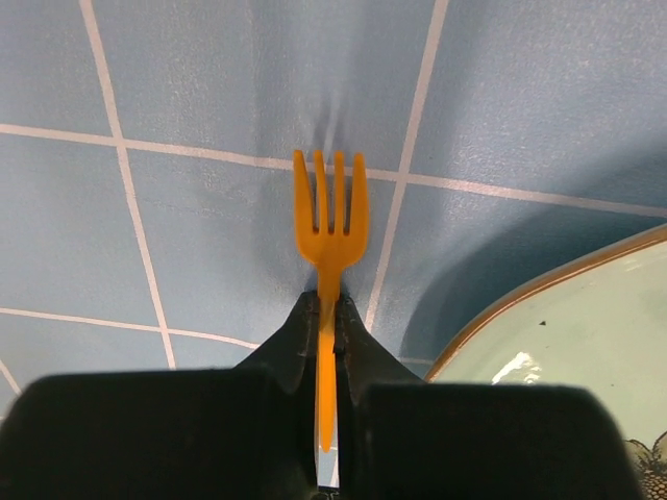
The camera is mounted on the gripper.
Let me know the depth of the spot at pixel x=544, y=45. 9 cm
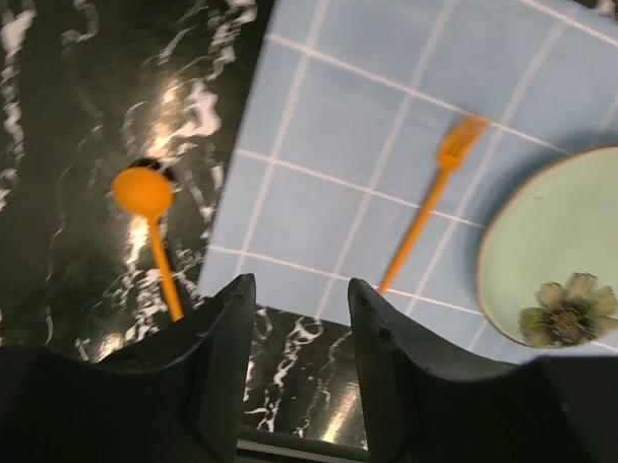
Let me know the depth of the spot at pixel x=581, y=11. 29 cm
